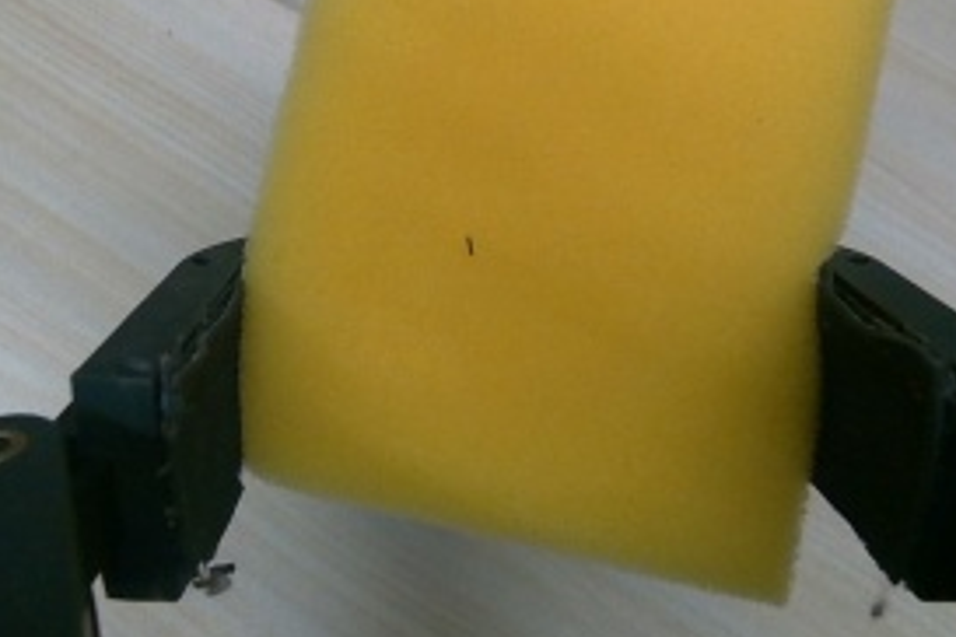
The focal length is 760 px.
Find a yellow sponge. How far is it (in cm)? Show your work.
Location: (576, 110)
Opposite edges: (283, 112), (842, 209)
Apparent span = sqrt((842 - 283)**2 + (209 - 112)**2) = 567 px
Real span ~ 6.7 cm
Distance = focal length * real span / apparent span = 760 * 6.7 / 567 = 9.0 cm
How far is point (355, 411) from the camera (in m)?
0.088
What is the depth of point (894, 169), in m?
0.205
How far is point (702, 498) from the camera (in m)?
0.087
